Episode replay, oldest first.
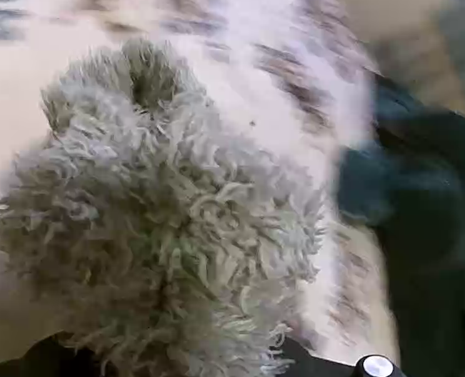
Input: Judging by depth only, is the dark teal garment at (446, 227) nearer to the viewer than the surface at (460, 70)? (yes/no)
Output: Yes.
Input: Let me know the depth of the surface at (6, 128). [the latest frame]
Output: About 23.7 cm.
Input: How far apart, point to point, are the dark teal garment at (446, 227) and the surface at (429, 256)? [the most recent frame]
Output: About 7.1 cm.
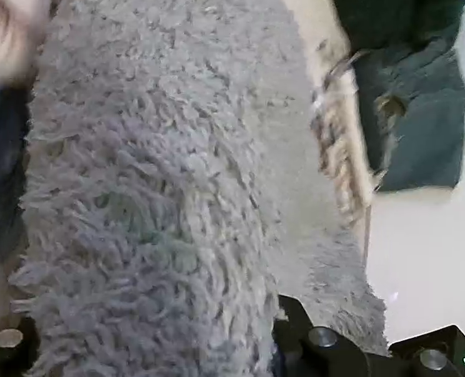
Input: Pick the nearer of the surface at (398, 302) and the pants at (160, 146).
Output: The pants at (160, 146).
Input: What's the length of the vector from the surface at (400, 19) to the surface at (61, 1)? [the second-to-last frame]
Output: About 158.6 cm.
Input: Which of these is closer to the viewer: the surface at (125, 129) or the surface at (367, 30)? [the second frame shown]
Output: The surface at (125, 129).
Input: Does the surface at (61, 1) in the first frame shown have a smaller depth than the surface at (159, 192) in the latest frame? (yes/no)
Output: No.
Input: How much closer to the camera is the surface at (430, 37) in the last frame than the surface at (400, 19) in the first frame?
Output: 74.1 cm.
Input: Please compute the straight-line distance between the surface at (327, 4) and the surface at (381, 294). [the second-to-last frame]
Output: About 92.8 cm.
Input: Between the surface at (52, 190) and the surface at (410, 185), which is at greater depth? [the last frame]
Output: The surface at (410, 185).
